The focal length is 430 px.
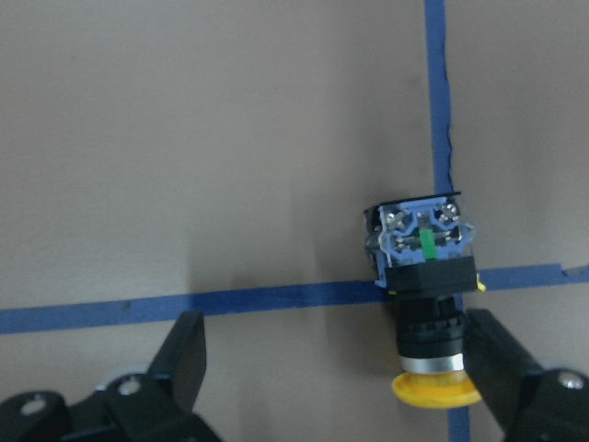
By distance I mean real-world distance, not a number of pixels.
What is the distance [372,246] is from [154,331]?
0.320 ft

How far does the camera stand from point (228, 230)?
18.5 cm

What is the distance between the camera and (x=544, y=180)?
0.201m

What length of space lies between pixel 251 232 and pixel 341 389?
0.079 metres

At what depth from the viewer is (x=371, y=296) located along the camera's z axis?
0.190 meters

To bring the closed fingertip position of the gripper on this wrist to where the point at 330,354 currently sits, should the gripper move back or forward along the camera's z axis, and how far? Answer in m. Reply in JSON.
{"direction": "forward", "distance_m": 0.028}

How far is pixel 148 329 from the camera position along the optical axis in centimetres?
18.0

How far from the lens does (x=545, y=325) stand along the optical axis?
0.199m

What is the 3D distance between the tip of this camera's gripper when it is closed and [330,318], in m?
0.029

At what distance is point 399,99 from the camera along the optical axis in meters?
0.195

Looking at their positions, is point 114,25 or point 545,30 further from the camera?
point 545,30

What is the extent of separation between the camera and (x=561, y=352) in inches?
7.85

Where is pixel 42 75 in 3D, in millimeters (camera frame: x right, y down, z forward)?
(-108, -60, 179)

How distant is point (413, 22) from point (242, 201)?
4.45 inches

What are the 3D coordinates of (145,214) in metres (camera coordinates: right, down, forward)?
(-0.066, -0.002, 0.181)

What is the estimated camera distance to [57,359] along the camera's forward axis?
0.176 metres

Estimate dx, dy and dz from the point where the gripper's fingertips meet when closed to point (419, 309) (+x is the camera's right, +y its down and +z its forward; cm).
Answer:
(3.4, -0.4, 0.8)

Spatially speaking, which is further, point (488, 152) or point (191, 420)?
point (488, 152)

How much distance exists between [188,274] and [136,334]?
0.032 metres

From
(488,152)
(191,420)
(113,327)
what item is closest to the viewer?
(191,420)

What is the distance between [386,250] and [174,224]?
8.9cm

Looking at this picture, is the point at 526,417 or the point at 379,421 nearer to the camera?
the point at 526,417

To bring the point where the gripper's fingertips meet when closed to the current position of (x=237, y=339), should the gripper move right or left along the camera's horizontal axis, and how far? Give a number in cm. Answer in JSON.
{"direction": "left", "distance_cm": 3.9}

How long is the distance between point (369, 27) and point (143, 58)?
0.330 feet

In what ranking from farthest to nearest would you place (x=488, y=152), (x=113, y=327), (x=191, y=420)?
(x=488, y=152), (x=113, y=327), (x=191, y=420)

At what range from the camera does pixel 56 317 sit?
0.176m

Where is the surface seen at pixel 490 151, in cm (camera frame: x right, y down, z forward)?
(8.7, -3.1, 19.9)
